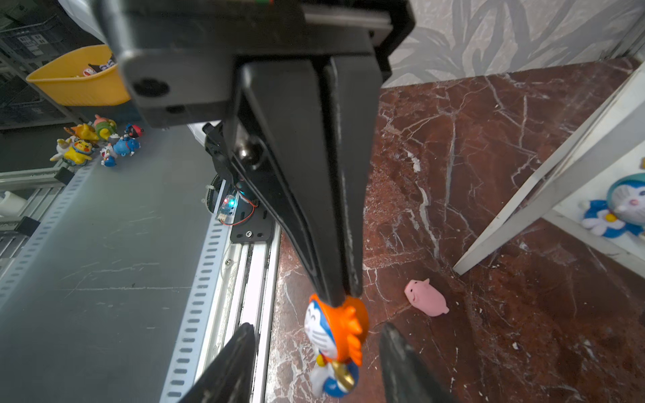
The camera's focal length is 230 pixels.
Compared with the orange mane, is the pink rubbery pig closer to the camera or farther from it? farther
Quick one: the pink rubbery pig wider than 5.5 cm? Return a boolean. false
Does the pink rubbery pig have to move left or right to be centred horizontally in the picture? left
